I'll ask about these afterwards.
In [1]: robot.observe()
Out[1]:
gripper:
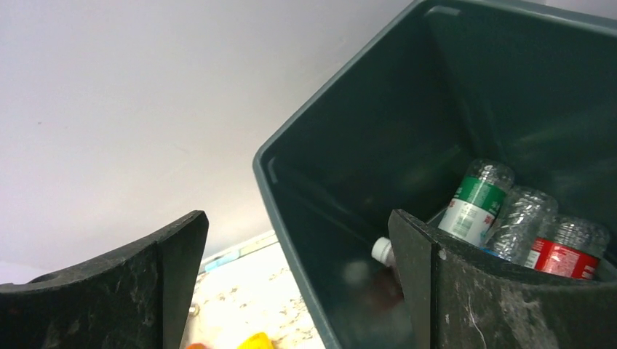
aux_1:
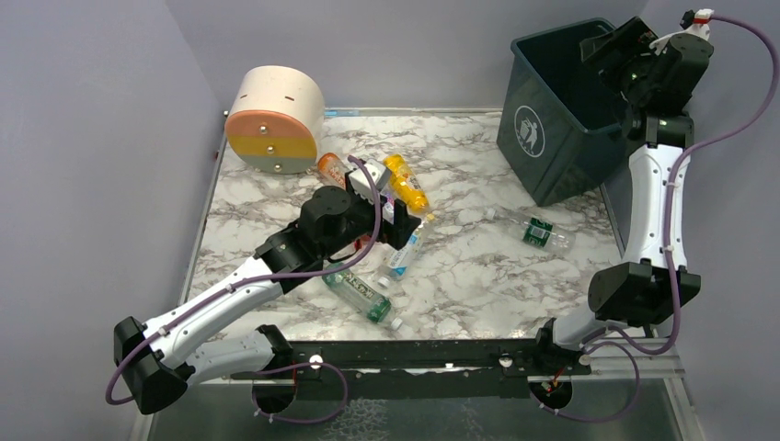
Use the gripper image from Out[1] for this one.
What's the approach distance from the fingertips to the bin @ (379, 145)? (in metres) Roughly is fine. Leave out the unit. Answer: 0.21
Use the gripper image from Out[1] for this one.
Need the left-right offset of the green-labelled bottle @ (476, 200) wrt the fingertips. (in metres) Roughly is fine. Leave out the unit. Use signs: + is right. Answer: +0.25
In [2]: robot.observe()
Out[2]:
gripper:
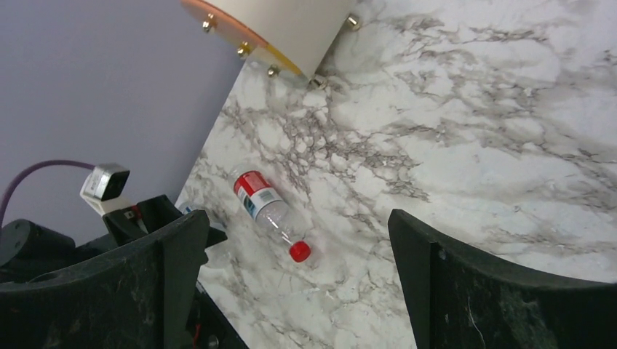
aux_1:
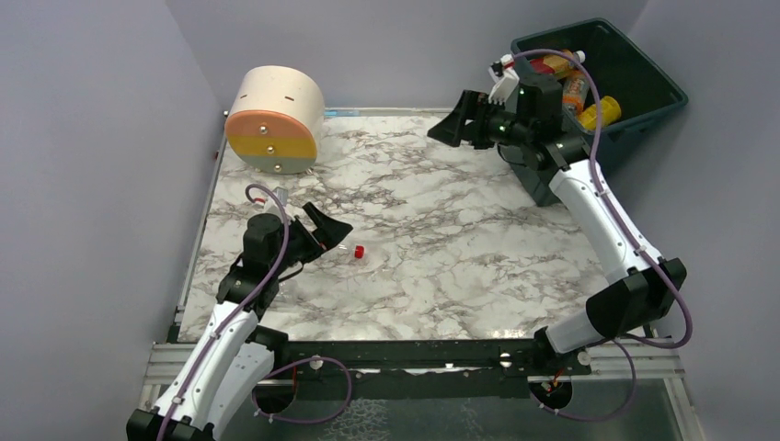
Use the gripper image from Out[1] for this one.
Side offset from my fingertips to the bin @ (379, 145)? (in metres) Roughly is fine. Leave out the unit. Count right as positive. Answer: +0.10
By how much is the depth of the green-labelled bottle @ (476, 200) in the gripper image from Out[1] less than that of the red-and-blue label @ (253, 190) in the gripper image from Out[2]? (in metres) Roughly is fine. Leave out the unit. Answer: 0.10
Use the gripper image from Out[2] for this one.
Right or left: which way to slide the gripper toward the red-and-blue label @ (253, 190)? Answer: left
